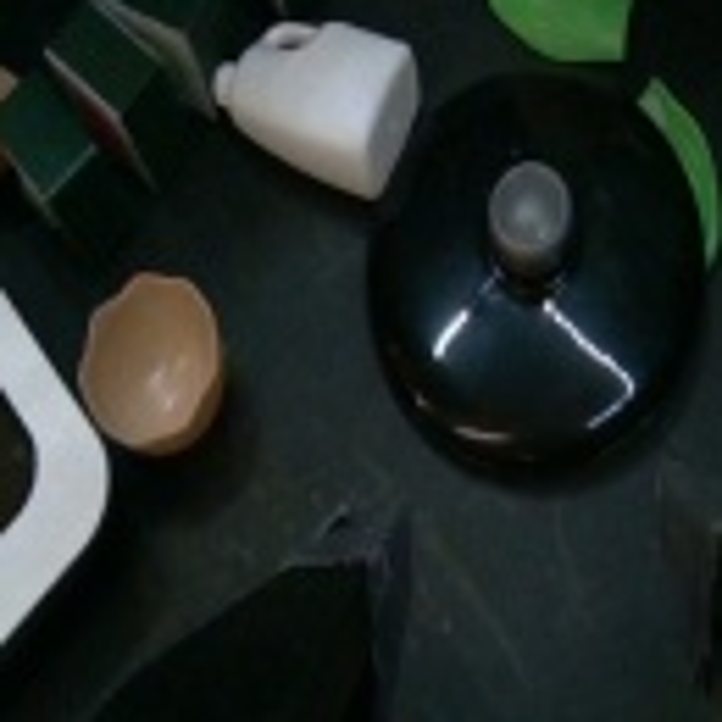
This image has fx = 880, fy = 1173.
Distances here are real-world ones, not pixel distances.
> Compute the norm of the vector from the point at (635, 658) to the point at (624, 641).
Somewhere around 0.005 metres.
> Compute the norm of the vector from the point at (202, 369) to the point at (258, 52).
Somewhere around 0.087 metres.
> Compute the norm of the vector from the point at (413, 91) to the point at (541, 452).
Somewhere around 0.103 metres.
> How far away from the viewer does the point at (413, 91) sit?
Roughly 0.291 metres from the viewpoint.
